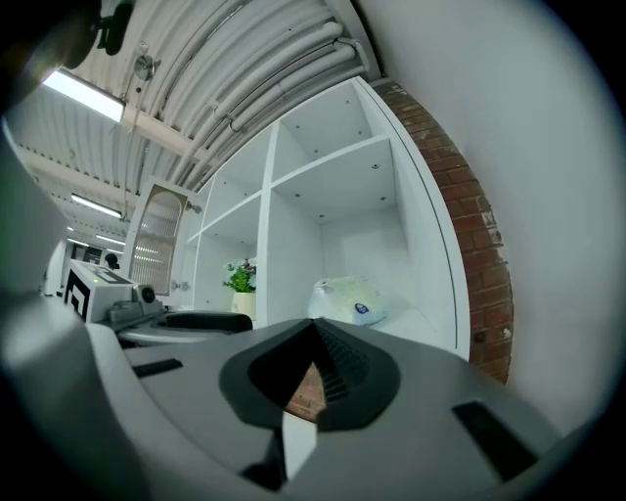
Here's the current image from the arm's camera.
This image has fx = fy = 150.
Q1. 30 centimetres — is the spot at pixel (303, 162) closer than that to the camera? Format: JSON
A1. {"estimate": false}

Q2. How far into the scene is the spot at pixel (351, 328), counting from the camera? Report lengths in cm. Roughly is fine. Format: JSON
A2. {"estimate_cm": 9}

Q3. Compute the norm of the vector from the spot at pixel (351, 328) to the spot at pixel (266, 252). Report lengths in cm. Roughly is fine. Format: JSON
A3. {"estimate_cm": 22}

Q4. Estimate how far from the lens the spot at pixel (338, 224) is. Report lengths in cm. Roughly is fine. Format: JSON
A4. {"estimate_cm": 48}

